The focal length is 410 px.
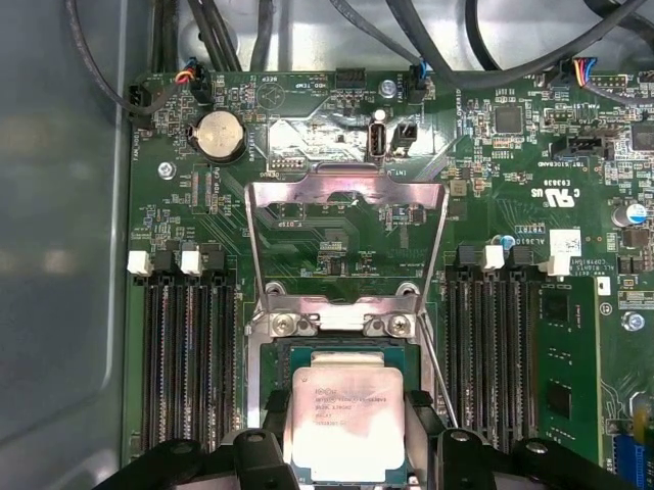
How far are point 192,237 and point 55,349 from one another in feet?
0.209

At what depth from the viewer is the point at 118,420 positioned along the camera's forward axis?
165 mm

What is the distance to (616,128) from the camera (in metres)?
0.171

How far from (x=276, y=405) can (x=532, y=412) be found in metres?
0.102

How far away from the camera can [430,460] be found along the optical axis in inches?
4.36

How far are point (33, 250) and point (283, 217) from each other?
3.45 inches

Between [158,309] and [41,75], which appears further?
[158,309]

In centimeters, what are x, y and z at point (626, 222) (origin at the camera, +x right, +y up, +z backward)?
(12.2, 1.1, -16.2)

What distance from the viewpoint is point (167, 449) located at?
10.3 cm

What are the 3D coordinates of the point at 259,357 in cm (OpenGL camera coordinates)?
(-2.7, -4.4, -16.5)

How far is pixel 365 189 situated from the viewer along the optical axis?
0.171 meters

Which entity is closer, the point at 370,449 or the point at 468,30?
the point at 370,449

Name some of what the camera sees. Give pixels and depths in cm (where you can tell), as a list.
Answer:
- thin silvery metal cpu cover (306, 192): 17.1 cm
- small square silvery-grey cpu (345, 407): 15.7 cm
- thin wire lever (439, 375)
- socket (273, 360): 16.5 cm

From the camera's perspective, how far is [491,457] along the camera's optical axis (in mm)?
108

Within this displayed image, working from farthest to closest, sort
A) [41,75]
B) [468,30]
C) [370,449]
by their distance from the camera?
1. [468,30]
2. [370,449]
3. [41,75]

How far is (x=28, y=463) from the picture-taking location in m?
0.119

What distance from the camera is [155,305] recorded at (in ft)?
0.545

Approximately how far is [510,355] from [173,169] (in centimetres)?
16.0
